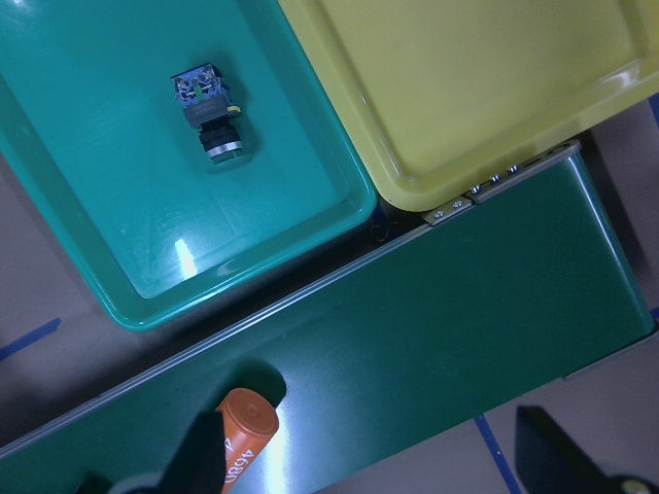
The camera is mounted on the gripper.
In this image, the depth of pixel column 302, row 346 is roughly 36 centimetres.
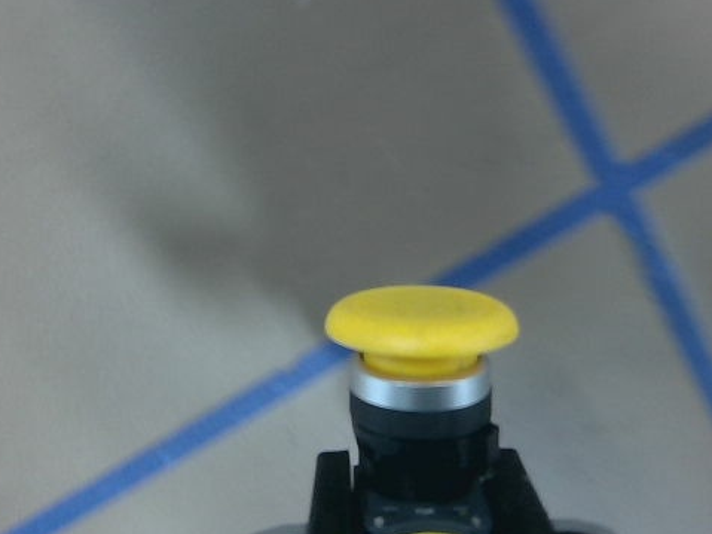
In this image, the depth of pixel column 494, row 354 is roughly 23 centimetres.
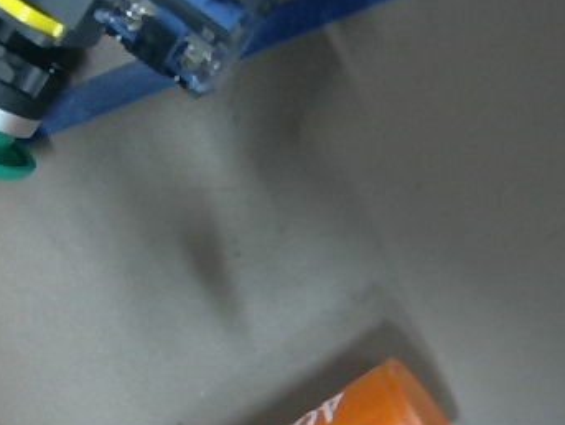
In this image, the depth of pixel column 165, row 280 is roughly 23 centimetres.
